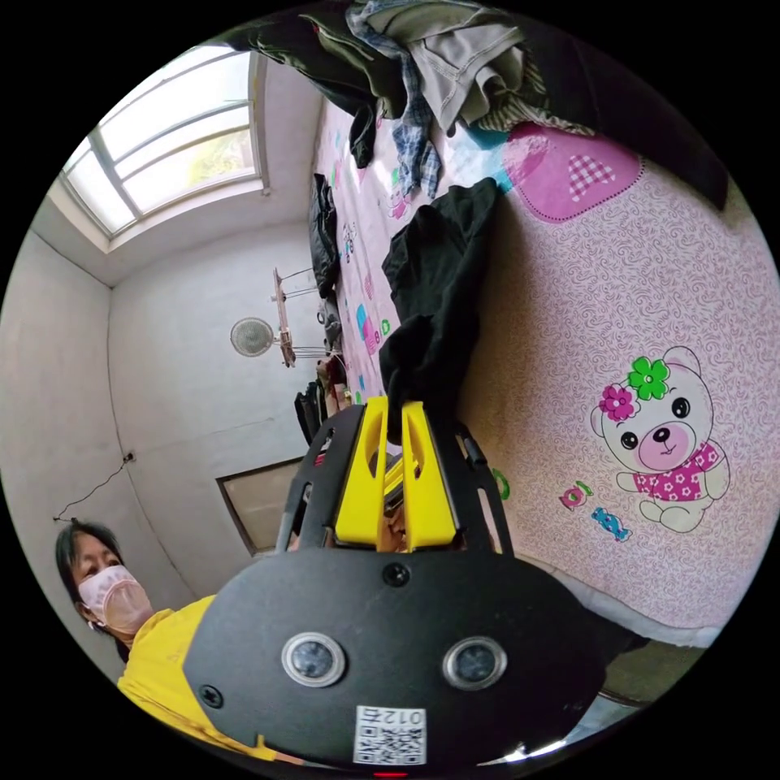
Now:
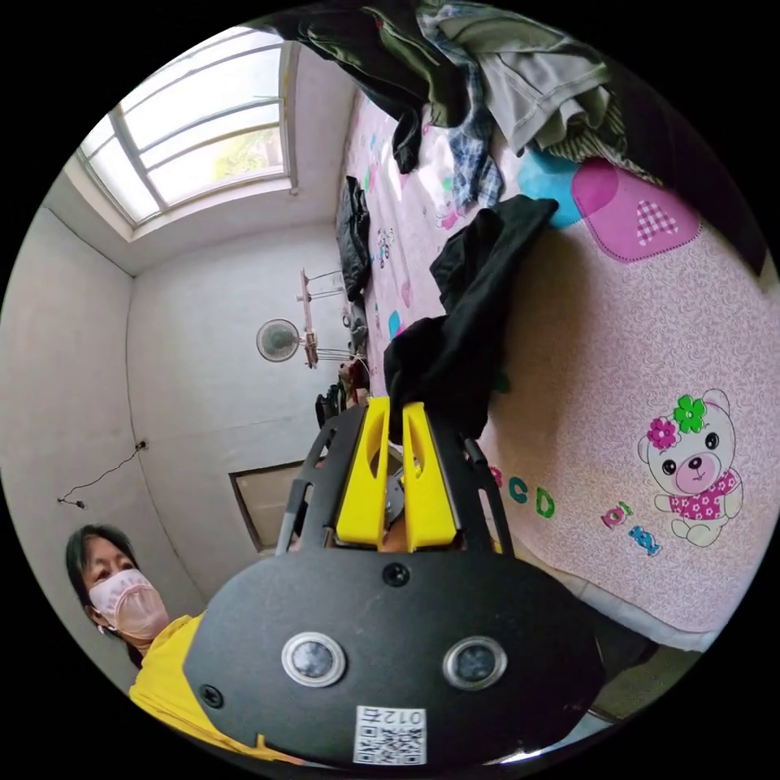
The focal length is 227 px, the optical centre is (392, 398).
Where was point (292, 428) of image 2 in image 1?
[275, 428]
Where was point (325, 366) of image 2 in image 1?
[302, 363]
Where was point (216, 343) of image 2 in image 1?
[195, 348]
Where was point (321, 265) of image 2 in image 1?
[295, 263]
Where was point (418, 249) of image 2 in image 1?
[376, 240]
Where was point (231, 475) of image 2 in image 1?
[219, 480]
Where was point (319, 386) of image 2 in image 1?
[298, 384]
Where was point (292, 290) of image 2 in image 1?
[266, 290]
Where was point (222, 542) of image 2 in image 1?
[215, 548]
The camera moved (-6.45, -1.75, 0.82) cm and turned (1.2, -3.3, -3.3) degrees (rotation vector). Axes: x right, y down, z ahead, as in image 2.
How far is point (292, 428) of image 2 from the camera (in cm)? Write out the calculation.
In image 1: (275, 428)
Lens distortion: too large to triangulate
Depth by eye ≈ 219.8 cm
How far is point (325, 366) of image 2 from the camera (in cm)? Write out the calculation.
In image 1: (302, 363)
Lens distortion: small
Without the rotation = (302, 363) rotated by (-1.2, 3.3, 3.3) degrees = (319, 364)
Parallax in x = 319 - 325 = -6 px, too small to triangulate
Depth by eye ≈ 224.0 cm
